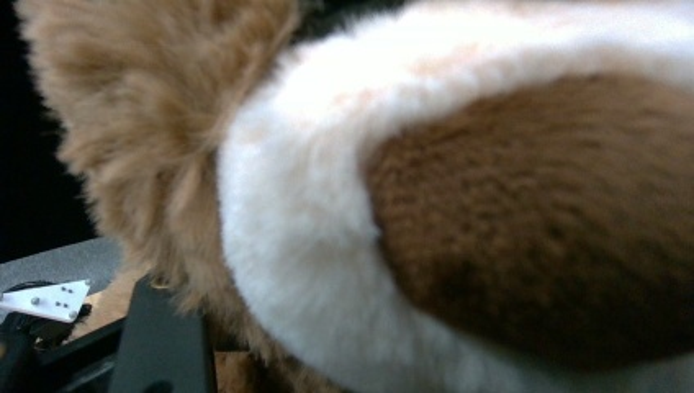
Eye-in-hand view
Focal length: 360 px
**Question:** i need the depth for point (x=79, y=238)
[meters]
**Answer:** Somewhere near 1.223 m.

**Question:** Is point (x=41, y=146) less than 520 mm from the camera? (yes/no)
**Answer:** No.

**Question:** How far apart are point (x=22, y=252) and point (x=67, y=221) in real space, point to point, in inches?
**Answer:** Estimated: 6.3 in.

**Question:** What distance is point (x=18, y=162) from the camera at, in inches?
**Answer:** Point (x=18, y=162) sits about 39.4 in away.

